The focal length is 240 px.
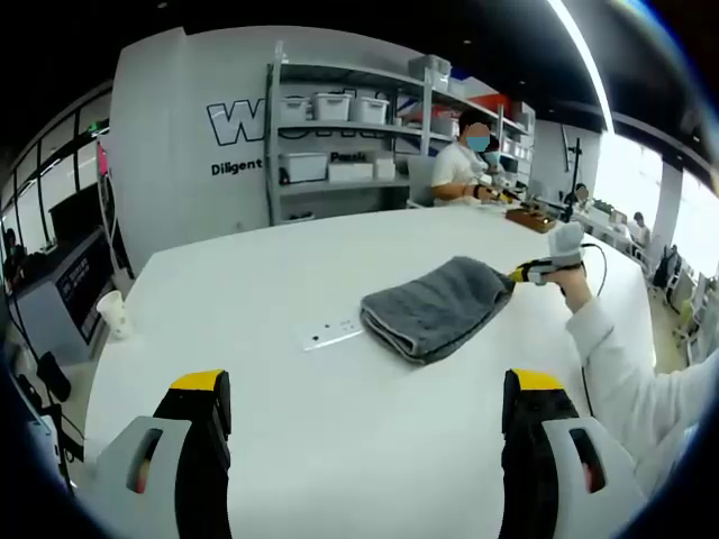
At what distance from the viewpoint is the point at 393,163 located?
8.374ft

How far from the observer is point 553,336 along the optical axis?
361mm

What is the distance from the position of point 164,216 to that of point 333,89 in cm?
222.1

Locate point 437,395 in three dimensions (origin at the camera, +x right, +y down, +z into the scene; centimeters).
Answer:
(10.1, 17.2, 28.0)

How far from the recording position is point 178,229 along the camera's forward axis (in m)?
1.869

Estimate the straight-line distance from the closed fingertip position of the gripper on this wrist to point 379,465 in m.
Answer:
0.181

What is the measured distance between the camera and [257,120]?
187.0 cm

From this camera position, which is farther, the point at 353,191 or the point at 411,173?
the point at 353,191

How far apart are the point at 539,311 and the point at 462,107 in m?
3.278

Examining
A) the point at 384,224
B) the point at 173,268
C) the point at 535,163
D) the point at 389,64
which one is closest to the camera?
the point at 173,268

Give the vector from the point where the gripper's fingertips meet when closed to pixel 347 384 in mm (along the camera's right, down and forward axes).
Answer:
(-19, 107, 173)

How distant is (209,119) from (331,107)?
1233 mm

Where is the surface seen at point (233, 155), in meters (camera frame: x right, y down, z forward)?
(-1.292, -1.123, 1.910)

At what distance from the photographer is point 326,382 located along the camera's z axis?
0.299m

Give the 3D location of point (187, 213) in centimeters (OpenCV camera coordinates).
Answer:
(-177.9, -55.5, 187.3)

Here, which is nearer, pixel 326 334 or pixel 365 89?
pixel 326 334

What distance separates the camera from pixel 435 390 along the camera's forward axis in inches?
11.35

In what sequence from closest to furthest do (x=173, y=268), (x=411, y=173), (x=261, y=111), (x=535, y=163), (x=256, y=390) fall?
(x=256, y=390)
(x=173, y=268)
(x=411, y=173)
(x=261, y=111)
(x=535, y=163)

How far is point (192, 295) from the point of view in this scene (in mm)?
444

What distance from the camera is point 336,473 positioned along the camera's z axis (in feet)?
0.607

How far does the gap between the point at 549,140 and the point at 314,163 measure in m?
5.884

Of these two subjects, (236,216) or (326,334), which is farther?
(236,216)

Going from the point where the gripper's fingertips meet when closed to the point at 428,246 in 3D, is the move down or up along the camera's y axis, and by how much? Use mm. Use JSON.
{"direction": "up", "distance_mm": 121}

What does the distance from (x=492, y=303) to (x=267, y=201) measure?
2415 millimetres

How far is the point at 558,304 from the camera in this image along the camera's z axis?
1.490 feet

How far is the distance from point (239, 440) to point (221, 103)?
2.587 m

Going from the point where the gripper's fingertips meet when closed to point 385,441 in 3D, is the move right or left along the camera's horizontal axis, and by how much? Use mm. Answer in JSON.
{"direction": "right", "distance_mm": 29}
